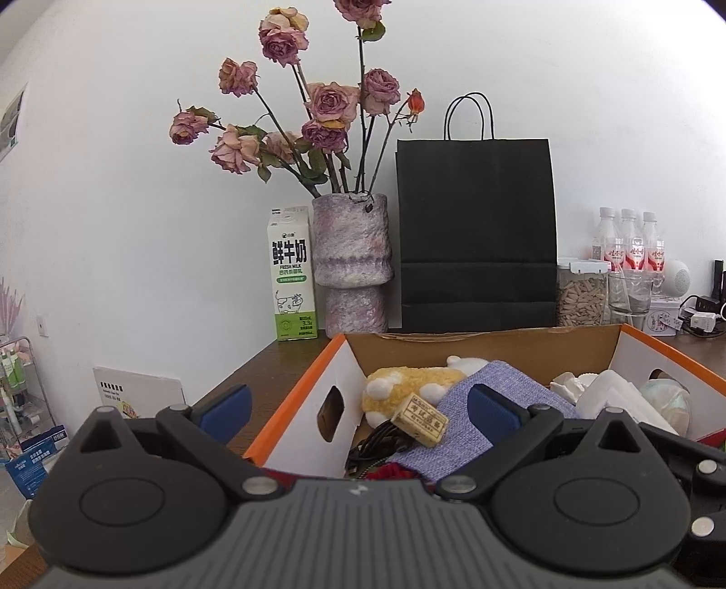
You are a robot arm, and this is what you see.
Accounting for perspective, the smaller of the milk carton at (288, 229) and the yellow tag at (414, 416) is the yellow tag.
In image terms, the vertical direction the milk carton at (288, 229) must move to reach the cardboard box at (308, 436) is down.
toward the black paper bag at (477, 203), the camera-relative depth direction for the yellow tag: farther
In this photo, the way the yellow tag must go, left or right, to reach the milk carton at (288, 229) is left.
To reach the white bottle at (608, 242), the milk carton at (288, 229) would have to move horizontally in the image, toward the right.
The way the cardboard box at (308, 436) must go, vertically in the frame, to land at the black paper bag at (477, 203) is up.
